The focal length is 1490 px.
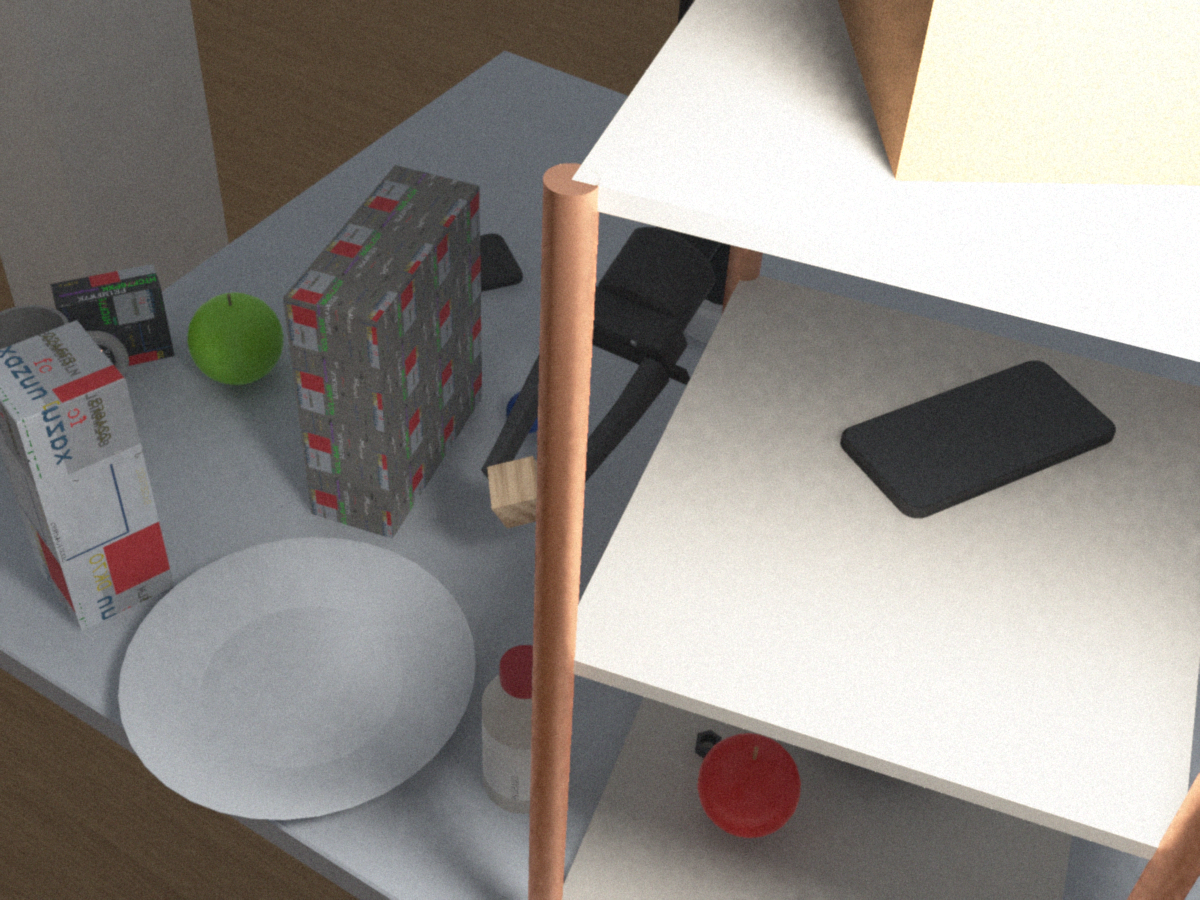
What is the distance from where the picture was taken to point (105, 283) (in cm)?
117.6

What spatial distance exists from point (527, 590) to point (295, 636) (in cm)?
16.5

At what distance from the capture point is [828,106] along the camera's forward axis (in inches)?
21.53

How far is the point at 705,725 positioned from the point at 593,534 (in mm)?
191

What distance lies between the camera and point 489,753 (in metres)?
0.904

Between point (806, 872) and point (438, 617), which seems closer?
point (806, 872)

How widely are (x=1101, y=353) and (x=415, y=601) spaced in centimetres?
64.4

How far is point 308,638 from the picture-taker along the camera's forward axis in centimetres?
101.9

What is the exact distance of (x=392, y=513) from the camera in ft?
3.535

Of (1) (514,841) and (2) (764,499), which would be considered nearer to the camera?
(2) (764,499)

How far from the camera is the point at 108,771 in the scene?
2008 mm

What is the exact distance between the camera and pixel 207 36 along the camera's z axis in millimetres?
3427

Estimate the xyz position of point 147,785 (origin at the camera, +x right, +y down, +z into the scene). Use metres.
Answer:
(-0.607, 0.450, 1.995)

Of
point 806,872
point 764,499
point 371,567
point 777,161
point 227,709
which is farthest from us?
point 371,567

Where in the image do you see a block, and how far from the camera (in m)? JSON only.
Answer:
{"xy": [514, 491], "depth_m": 0.948}

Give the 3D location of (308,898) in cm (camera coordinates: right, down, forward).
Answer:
(-37.0, 56.9, 188.7)

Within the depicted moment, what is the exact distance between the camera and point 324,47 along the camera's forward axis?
134.45 inches

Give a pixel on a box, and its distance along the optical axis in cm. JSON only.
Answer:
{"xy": [120, 311], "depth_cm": 117.8}

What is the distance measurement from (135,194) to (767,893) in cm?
191.8
